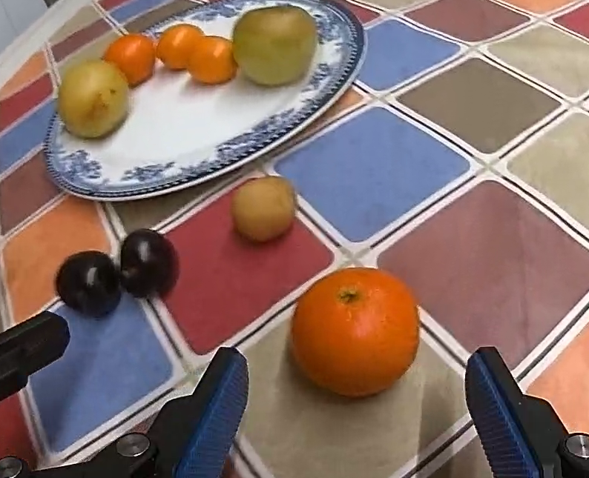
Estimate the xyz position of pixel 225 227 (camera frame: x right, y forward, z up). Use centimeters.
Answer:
(-3.1, 20.2, 0.5)

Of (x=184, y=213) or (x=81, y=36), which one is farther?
(x=81, y=36)

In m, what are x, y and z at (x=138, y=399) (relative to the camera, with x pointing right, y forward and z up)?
(-0.061, 0.161, -0.060)

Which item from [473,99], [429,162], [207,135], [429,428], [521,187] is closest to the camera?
[429,428]

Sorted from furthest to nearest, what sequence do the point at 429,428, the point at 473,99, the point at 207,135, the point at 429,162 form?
the point at 207,135
the point at 473,99
the point at 429,162
the point at 429,428

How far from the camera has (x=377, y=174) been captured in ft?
0.658

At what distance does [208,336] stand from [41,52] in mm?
436

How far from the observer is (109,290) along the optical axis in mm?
178

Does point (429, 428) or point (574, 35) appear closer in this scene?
point (429, 428)

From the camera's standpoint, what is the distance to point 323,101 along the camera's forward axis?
219mm

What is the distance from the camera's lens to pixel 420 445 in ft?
0.424

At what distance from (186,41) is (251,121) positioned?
0.305 ft

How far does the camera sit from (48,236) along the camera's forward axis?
230 millimetres

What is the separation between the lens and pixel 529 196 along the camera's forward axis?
0.175 m

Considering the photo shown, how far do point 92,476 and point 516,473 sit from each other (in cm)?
7.9

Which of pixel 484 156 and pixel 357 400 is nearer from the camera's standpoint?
pixel 357 400

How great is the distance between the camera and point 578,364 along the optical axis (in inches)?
5.09

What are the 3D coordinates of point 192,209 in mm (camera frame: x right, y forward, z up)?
(-49, 214, 14)

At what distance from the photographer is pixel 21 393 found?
0.568 ft

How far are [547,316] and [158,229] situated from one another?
6.74 inches

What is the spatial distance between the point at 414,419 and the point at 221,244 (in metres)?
0.108

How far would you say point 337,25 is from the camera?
0.270 meters

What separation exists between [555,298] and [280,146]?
0.146 meters
